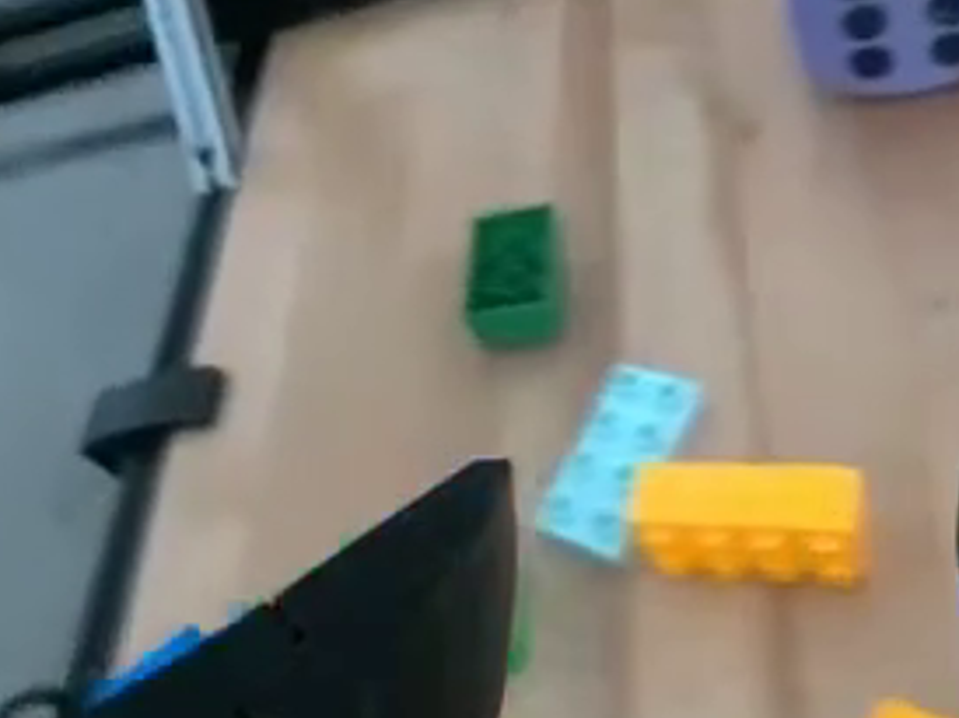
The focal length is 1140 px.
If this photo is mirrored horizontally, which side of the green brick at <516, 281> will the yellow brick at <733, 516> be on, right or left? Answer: Left
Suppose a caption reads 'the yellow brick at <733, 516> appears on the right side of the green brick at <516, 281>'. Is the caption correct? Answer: Yes
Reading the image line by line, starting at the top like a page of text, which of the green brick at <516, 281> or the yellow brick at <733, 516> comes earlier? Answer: The green brick
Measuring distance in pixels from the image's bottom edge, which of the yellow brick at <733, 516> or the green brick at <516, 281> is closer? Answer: The yellow brick
